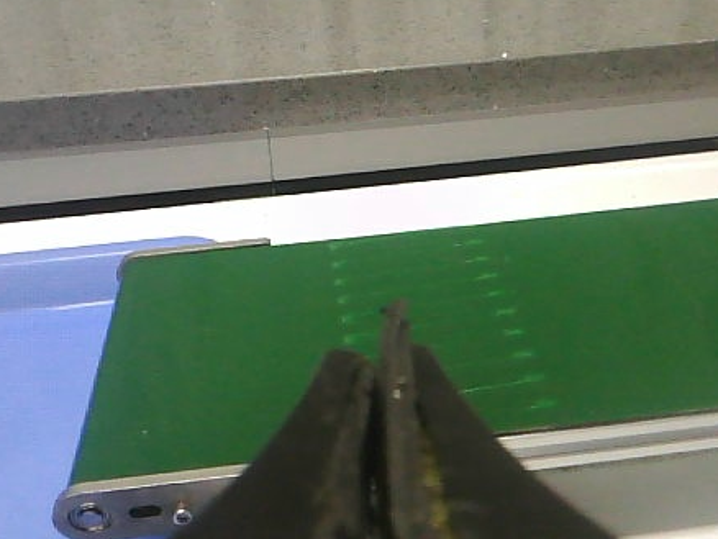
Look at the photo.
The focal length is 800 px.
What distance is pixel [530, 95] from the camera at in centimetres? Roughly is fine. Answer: 59
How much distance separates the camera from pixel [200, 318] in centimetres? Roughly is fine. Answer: 38
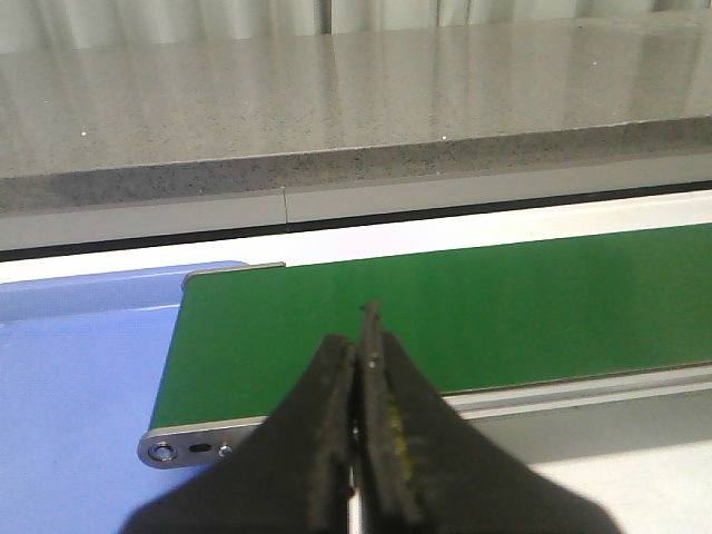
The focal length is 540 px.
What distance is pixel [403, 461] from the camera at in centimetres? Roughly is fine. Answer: 7
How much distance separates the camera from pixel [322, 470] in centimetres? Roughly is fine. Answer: 7
